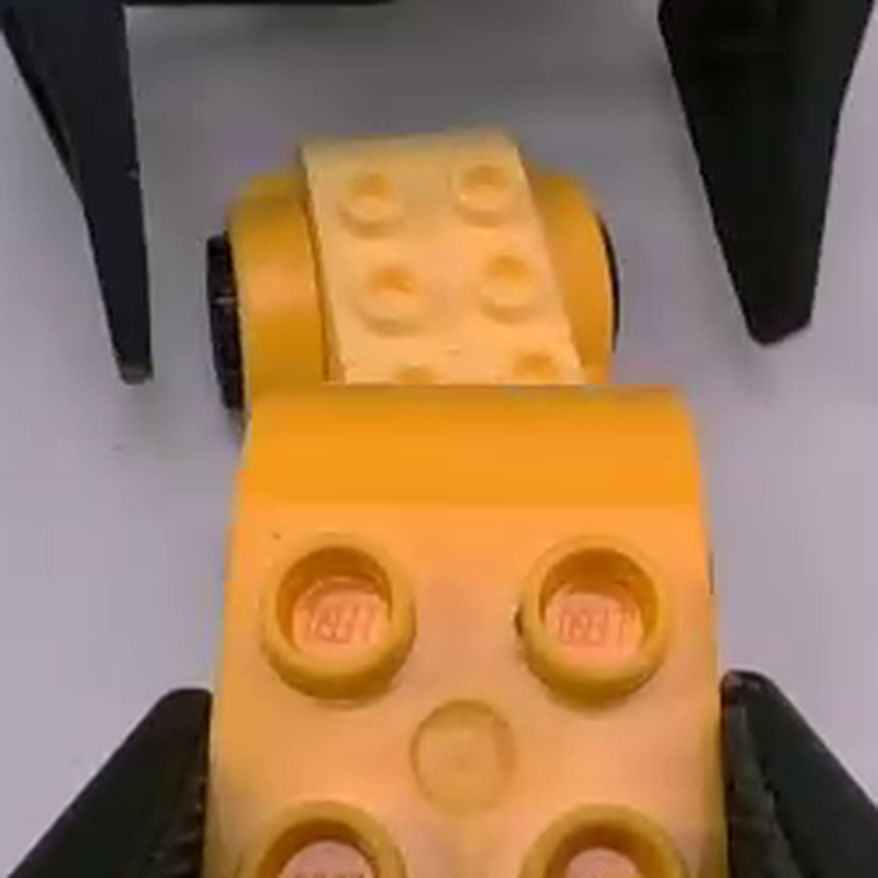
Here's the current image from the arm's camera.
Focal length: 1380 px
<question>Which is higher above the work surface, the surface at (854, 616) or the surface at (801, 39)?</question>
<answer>The surface at (801, 39)</answer>
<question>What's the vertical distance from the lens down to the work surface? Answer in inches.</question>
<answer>Approx. 7.7 inches</answer>
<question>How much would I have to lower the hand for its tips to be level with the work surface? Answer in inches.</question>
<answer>Approx. 3.8 inches</answer>
